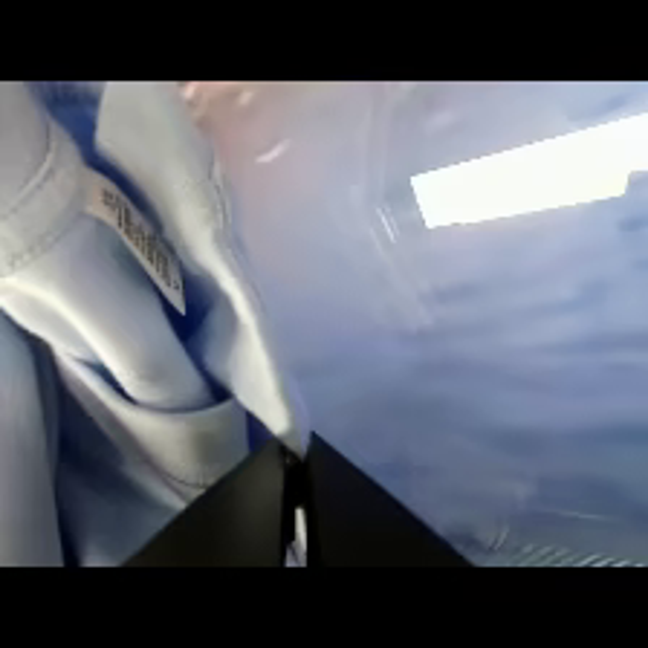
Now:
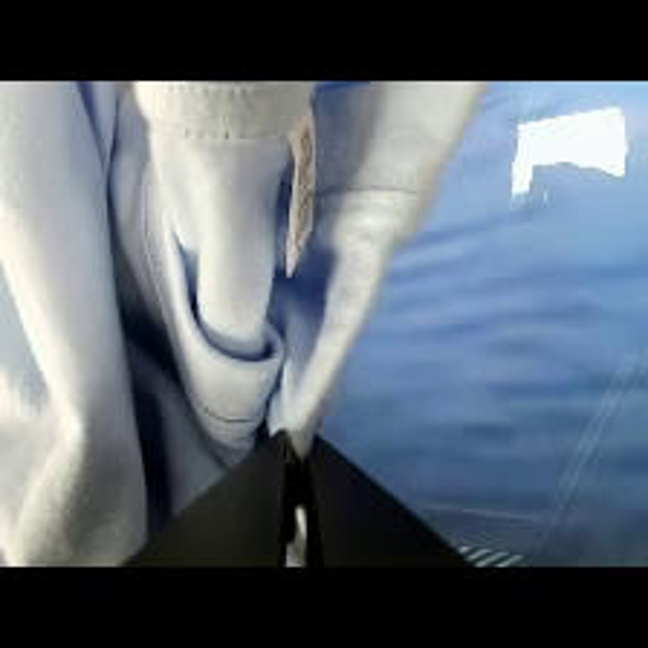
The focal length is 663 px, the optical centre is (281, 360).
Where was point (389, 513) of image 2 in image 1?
on the gripper
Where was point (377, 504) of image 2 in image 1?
on the gripper
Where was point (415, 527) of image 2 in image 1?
on the gripper
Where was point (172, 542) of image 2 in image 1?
on the gripper
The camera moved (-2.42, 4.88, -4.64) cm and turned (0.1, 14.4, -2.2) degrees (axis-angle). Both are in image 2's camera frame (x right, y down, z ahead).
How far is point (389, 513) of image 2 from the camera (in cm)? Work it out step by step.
Match in image 1: it moves with the camera, so can't triangulate
Depth ≈ 14.1 cm
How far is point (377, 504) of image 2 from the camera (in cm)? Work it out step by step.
Match in image 1: it moves with the camera, so can't triangulate
Depth ≈ 14.5 cm
